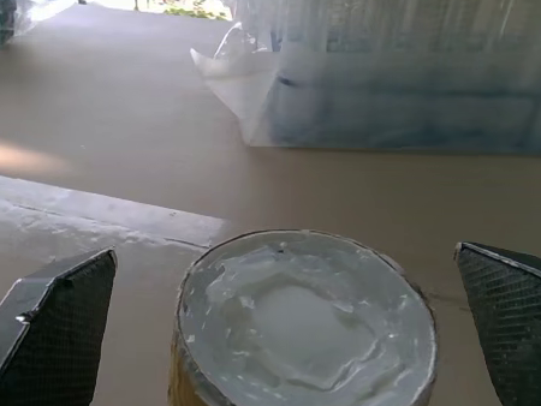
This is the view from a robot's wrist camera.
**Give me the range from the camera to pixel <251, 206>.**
24.9 cm

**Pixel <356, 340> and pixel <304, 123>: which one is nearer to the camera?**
pixel <356, 340>

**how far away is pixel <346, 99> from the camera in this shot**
29.6 cm

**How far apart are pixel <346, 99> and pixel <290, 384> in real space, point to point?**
24.5 cm

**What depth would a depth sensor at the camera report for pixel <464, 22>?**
27.7 cm

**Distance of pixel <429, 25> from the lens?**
27.7 cm

